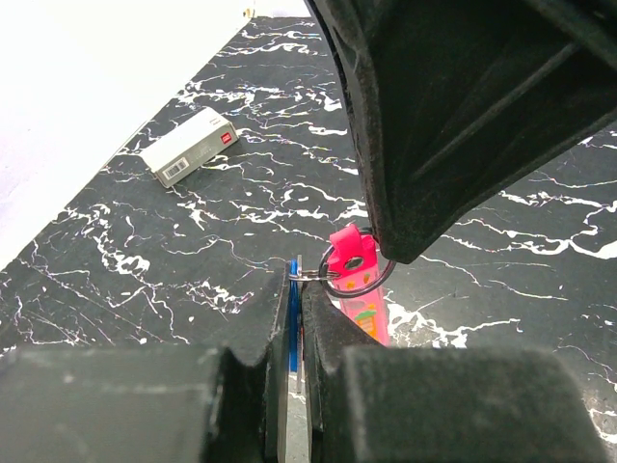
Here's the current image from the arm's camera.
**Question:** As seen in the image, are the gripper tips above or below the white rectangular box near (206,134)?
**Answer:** Below.

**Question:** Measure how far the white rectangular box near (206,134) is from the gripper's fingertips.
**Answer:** 368 mm.

